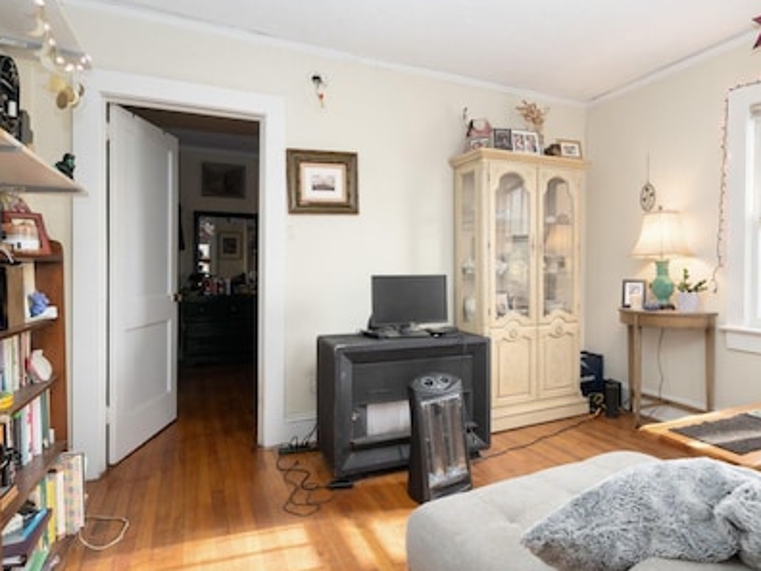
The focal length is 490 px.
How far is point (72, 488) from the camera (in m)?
1.993
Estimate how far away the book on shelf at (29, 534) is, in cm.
162.5
